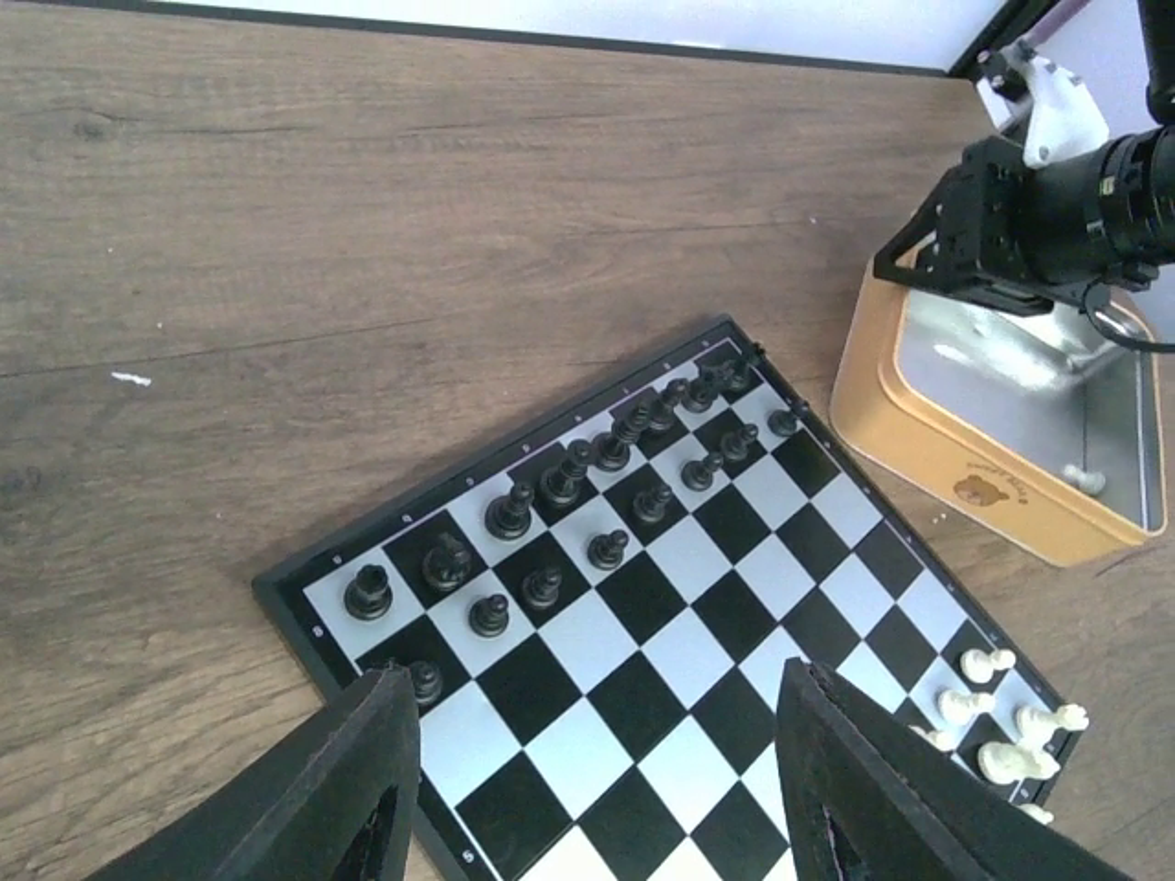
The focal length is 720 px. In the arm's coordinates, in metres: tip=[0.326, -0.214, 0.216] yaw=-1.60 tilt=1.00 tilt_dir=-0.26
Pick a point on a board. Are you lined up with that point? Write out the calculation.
Board: pixel (597, 735)
Where the gripper would land if lowered vertically: (415, 807)
Offset right in the picture ≈ 0.065 m
Offset up in the picture ≈ 0.026 m
Picture right, in the arm's axes = (cos(yaw), sin(yaw)) = (cos(-1.60), sin(-1.60)) = (-0.029, -1.000)
Picture up, in the arm's axes = (-sin(yaw), cos(yaw)) = (1.000, -0.029)
Move = offset right × picture right + offset up × picture up = 0.065 × (-0.029, -1.000) + 0.026 × (1.000, -0.029) = (0.024, -0.066) m
Target = tip + move = (0.326, -0.214) + (0.024, -0.066) = (0.350, -0.280) m
Distance to move = √(0.024² + (-0.066)²) = 0.070 m
Lined up (within 0.02 m)? 0.070 ≥ 0.02, so no
